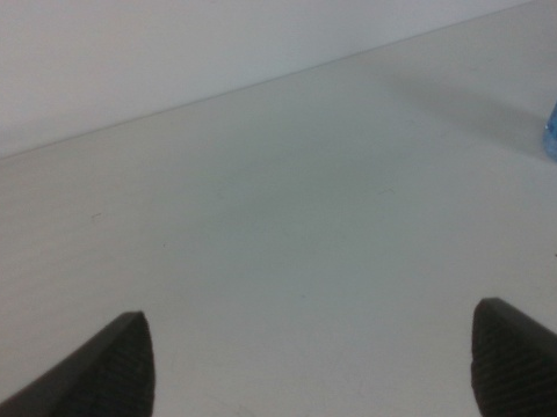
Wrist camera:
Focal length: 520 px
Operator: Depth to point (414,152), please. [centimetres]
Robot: 53.9 centimetres or so.
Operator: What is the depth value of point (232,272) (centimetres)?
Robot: The depth is 45.1 centimetres.
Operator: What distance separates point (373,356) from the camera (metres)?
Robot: Close to 0.394 metres.
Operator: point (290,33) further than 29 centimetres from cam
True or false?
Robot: true
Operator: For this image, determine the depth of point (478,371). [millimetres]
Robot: It's 114 millimetres away.
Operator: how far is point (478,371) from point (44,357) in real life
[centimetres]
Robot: About 37.5 centimetres apart.
